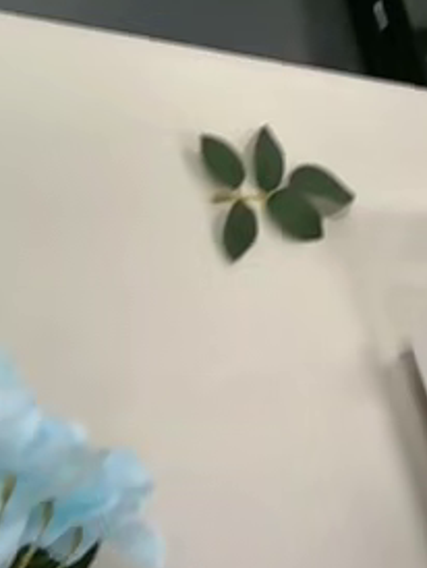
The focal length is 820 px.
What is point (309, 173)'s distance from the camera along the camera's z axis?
0.630m

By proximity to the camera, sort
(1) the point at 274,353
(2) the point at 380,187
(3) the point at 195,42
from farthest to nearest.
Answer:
(3) the point at 195,42
(2) the point at 380,187
(1) the point at 274,353

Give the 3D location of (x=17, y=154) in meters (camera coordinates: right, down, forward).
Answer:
(-0.116, -0.077, 0.480)

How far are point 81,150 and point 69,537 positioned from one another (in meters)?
0.248

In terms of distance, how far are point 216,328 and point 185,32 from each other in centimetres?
133.9

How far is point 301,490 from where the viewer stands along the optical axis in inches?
20.63

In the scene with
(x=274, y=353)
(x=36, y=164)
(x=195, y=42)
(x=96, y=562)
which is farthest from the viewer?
(x=195, y=42)

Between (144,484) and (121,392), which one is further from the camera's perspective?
(121,392)

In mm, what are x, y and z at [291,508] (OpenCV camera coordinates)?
(47, 134, 516)

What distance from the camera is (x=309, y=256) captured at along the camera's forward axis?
0.605 metres

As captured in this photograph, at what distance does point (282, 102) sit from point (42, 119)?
226mm

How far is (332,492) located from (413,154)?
13.31 inches

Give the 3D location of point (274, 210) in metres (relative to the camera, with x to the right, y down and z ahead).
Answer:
(0.045, -0.054, 0.591)

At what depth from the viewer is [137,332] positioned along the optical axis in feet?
1.610

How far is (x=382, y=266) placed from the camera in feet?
2.136

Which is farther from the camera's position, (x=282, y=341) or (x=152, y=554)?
(x=282, y=341)

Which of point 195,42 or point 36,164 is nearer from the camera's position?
point 36,164

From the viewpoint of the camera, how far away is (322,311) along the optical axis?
0.591 m

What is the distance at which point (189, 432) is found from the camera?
490mm

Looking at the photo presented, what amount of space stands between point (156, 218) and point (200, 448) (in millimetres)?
144

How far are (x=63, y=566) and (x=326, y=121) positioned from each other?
0.439 meters

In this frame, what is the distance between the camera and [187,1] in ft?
5.815

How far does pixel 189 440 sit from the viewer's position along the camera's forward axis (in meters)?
0.488
